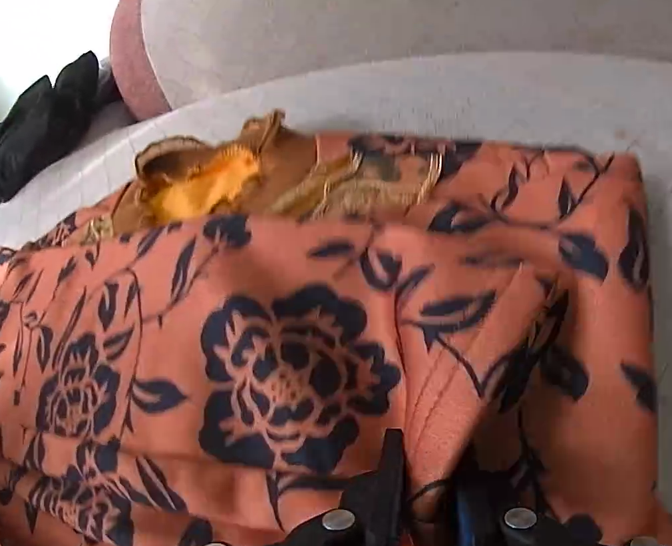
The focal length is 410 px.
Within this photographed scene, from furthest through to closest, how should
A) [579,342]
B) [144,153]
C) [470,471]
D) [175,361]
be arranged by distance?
[144,153] > [175,361] > [579,342] > [470,471]

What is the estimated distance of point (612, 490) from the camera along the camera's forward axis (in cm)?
8.6

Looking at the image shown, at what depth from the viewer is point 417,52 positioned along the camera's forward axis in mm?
358

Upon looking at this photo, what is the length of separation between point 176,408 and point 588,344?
0.157 m

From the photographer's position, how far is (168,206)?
262 millimetres

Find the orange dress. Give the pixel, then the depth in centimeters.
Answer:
(293, 370), 14.0 centimeters

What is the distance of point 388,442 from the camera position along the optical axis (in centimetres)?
10.4

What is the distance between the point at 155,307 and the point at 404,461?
0.144 meters

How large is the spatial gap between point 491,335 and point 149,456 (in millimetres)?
136

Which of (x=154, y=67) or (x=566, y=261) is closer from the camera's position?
(x=566, y=261)

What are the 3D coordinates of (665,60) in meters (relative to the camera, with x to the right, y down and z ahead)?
(0.322, -0.245, 0.281)

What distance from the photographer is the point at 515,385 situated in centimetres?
11.4

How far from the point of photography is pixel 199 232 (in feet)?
0.663

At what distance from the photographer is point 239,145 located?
0.263 meters

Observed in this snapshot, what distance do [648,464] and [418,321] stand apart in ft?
0.292

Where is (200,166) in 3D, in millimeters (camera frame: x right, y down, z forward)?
(-98, -76, 272)

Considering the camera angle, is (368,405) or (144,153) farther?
(144,153)

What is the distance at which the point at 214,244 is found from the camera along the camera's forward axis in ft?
0.629
